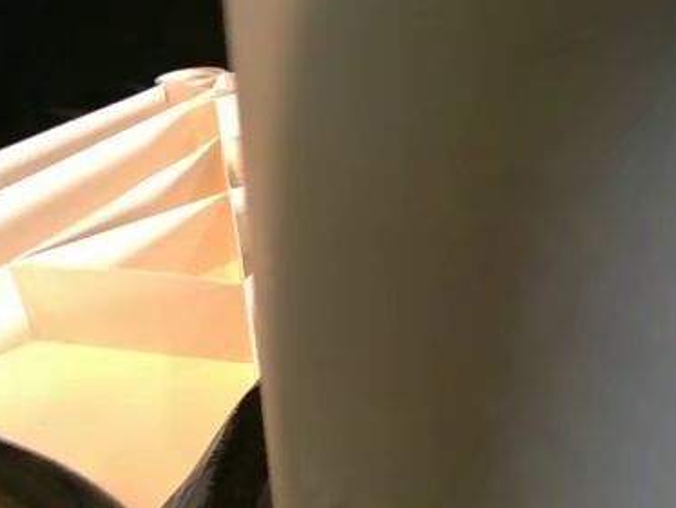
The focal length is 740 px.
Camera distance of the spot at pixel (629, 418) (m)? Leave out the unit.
0.054

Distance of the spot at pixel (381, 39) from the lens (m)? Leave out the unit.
0.051

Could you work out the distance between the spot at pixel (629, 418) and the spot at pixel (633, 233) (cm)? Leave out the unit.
1.5

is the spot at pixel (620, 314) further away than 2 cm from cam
yep

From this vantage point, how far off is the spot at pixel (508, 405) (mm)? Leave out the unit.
56

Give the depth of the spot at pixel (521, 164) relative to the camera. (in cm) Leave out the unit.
5.0

